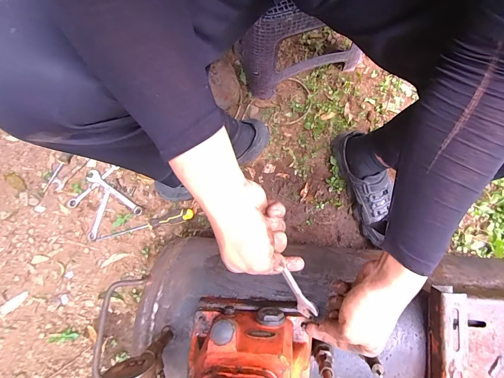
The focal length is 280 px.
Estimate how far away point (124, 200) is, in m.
0.728
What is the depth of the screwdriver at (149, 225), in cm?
70.6
